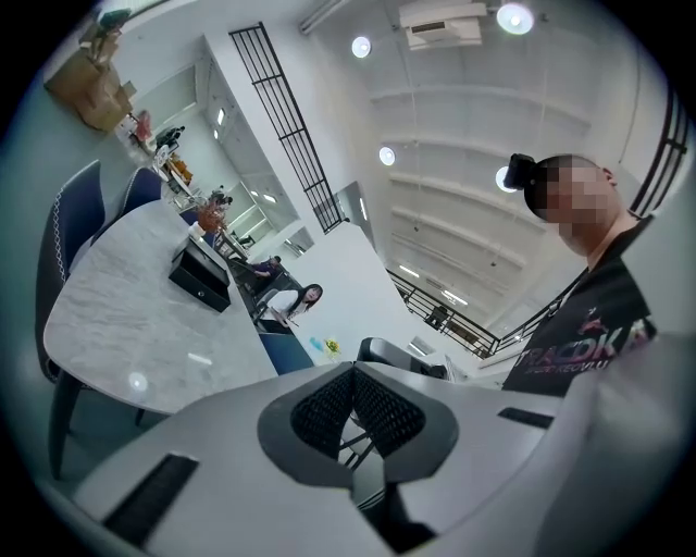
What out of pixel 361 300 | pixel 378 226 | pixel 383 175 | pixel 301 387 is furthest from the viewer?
pixel 378 226

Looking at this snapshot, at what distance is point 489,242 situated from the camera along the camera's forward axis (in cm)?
400.1

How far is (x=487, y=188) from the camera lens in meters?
3.116

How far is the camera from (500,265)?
4.104 meters

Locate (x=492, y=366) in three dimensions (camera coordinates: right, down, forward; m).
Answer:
(3.681, 2.248, 3.221)

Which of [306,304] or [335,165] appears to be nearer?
[306,304]

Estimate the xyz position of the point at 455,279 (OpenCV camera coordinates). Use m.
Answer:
(4.133, -0.040, 5.909)

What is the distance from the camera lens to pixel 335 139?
3557 mm

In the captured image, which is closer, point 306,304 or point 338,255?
point 306,304

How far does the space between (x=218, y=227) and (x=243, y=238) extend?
5882 mm

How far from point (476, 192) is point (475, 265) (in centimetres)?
252.9

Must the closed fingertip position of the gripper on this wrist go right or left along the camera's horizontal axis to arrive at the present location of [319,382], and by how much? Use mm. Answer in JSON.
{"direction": "left", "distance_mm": 25}

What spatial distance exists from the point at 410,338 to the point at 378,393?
306.7 centimetres

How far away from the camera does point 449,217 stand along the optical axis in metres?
4.522

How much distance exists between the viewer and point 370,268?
3.720 metres

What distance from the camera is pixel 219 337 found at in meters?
0.414

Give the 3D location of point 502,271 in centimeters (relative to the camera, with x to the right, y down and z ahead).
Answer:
(482.7, -27.5, 413.6)

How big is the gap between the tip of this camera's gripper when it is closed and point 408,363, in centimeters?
9.0

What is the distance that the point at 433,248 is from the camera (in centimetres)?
580.9

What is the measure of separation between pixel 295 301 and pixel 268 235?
196.21 inches

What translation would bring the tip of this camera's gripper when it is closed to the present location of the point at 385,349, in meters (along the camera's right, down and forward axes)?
(0.030, 0.023, 0.060)

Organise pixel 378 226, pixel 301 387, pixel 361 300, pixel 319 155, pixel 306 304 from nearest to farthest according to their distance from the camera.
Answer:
pixel 301 387 < pixel 306 304 < pixel 361 300 < pixel 319 155 < pixel 378 226

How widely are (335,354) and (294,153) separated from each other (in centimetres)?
432.5

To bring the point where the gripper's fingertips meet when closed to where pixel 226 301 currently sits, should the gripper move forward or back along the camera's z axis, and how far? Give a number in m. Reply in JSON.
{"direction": "forward", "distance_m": 0.414}

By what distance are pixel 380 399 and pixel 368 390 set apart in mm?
12

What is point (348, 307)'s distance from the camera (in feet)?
10.017

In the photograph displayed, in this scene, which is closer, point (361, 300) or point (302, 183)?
point (361, 300)
